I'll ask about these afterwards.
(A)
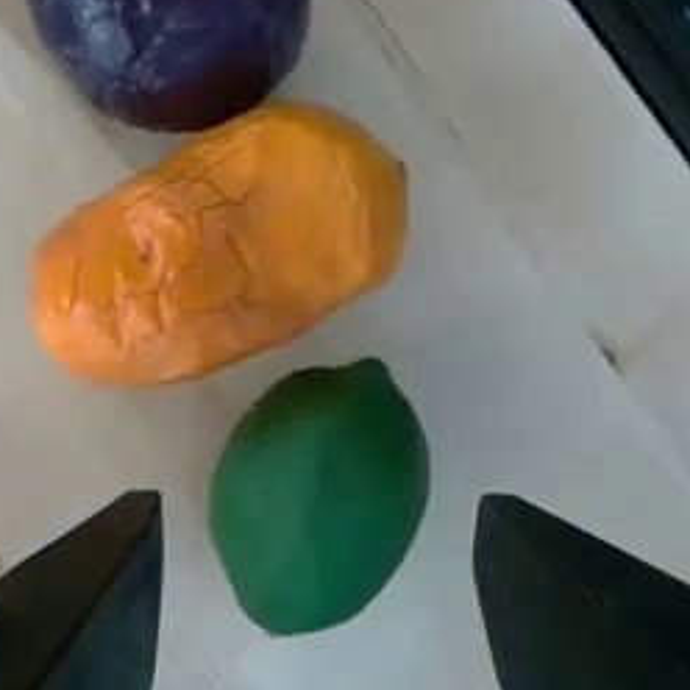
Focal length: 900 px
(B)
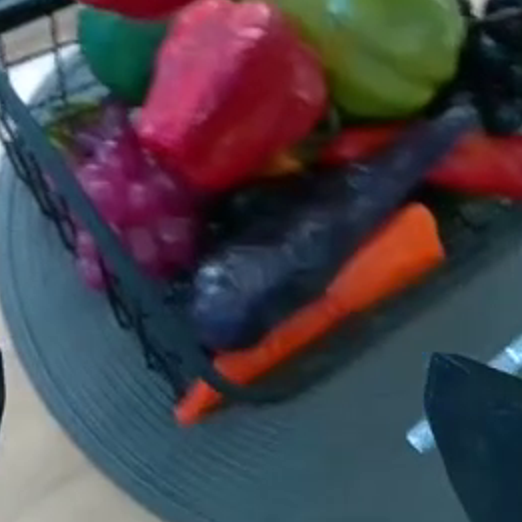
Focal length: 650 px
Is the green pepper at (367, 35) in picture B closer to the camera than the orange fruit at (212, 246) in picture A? no
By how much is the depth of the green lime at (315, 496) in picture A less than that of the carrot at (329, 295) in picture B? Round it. 7 centimeters
